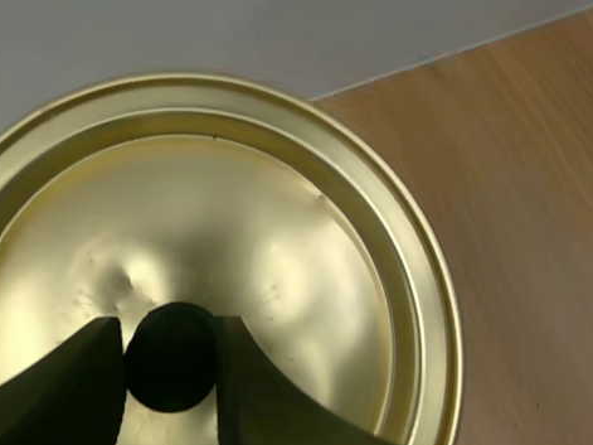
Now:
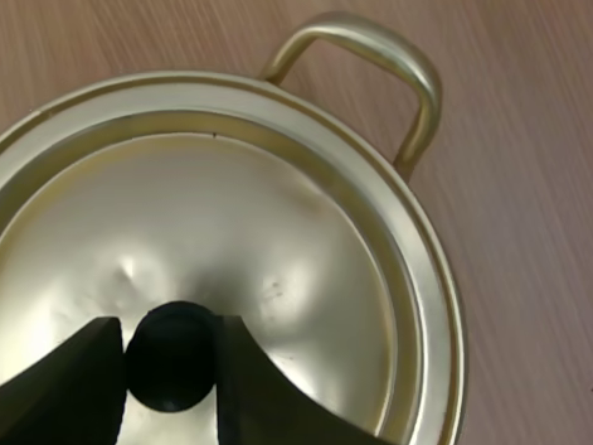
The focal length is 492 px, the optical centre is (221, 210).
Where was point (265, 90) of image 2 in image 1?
moved
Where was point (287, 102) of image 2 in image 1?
moved
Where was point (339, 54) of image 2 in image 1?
hidden
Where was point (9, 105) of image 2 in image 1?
hidden
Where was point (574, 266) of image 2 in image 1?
[494, 341]
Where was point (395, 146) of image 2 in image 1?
hidden
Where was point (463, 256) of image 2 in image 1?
hidden
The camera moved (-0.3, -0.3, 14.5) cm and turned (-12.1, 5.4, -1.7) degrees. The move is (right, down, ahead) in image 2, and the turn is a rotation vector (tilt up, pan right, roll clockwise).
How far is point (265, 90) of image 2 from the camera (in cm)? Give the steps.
Same point in image 1: it moved, so can't triangulate
Depth: about 15.3 cm
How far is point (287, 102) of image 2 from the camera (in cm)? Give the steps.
Same point in image 1: it moved, so can't triangulate
Depth: about 15.3 cm
